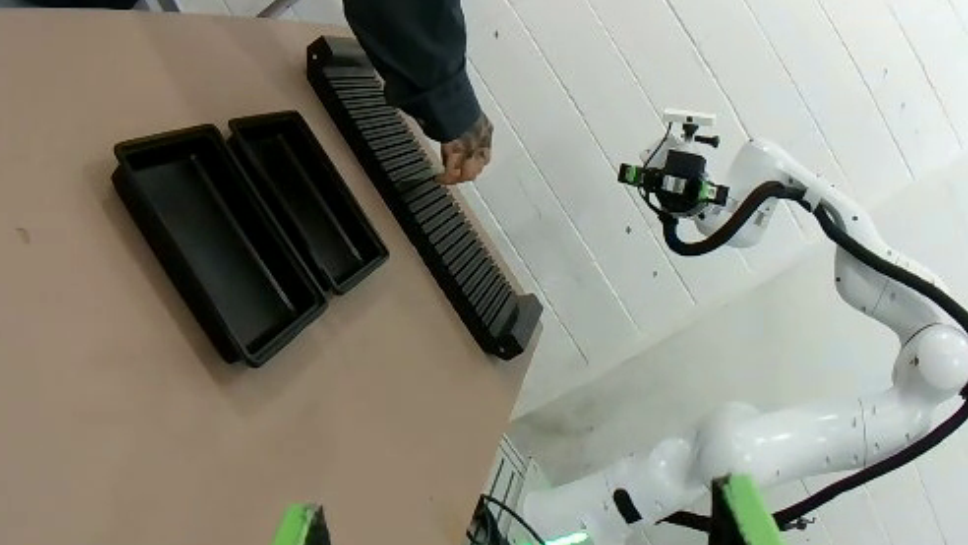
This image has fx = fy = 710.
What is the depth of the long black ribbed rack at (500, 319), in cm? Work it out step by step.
True size ≈ 47.2 cm
Edges: (313, 45), (526, 348)
Apparent size = √((526 - 313)² + (348 - 45)²) = 370 px
Distance from the camera = focal length × true size / apparent size = 710 × 47.2 / 370 = 90.6 cm
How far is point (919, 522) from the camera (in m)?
2.063
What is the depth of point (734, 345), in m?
1.981
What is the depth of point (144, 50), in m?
0.543
